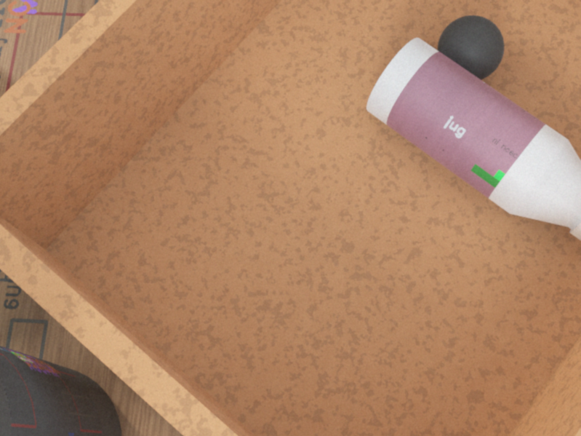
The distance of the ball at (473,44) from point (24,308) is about 0.307 meters.
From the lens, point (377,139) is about 0.455 meters away.
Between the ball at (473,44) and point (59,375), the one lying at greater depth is the ball at (473,44).
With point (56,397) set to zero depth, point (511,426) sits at 0.078 meters.
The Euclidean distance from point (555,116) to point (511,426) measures 0.190 meters.
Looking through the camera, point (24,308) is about 0.436 meters away.
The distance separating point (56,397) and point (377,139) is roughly 0.241 meters.
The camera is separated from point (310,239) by 0.437 meters.
